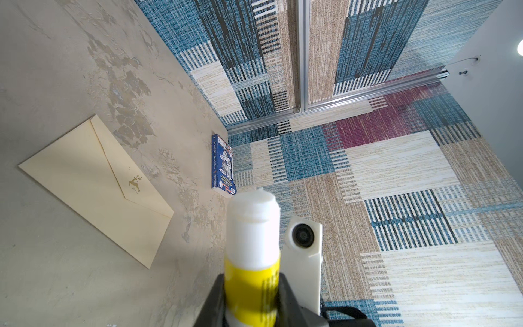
If you read the photo like a line of English text, does the small gold deer at (x=133, y=183) come before or after the middle?
[A] before
[B] after
A
When adding a border on one side to centre the small gold deer at (x=133, y=183), which side is left without a border, left or right?
[A] left
[B] right
B
The envelope at (x=84, y=167) should sit in the middle of the final image. Adding canvas is not allowed, only trimming: which side, right or left?
[A] right
[B] left
A
Would a person facing the camera see the envelope at (x=84, y=167) to the right of the glue stick at (x=253, y=209)?
[A] yes
[B] no
A
